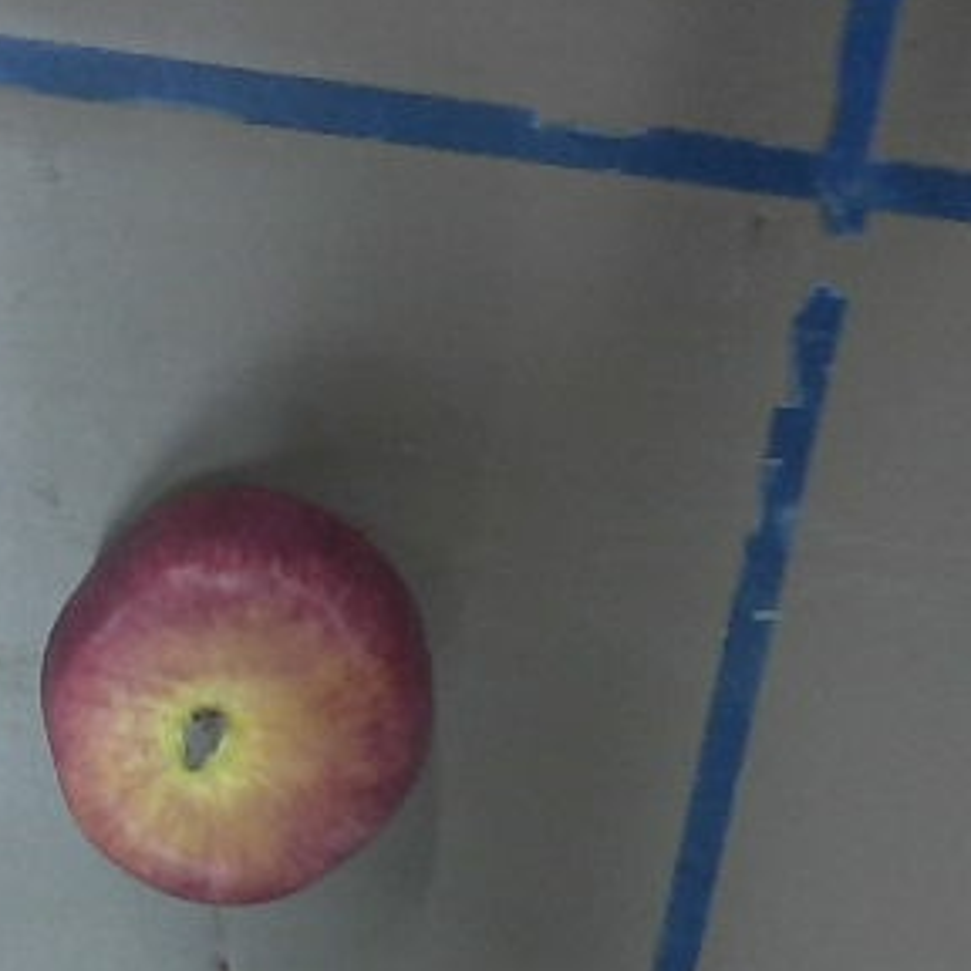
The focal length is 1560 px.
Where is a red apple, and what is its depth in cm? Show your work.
Location: (237, 659)
Edges: (92, 841), (378, 555)
Apparent size = sqrt((378 - 92)^2 + (841 - 555)^2) = 404 px
Real size: about 7.5 cm
Distance from the camera = focal length * real size / apparent size = 1560 * 7.5 / 404 = 29.0 cm
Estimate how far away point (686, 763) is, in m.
0.347
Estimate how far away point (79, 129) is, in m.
0.307
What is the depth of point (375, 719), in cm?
27.9
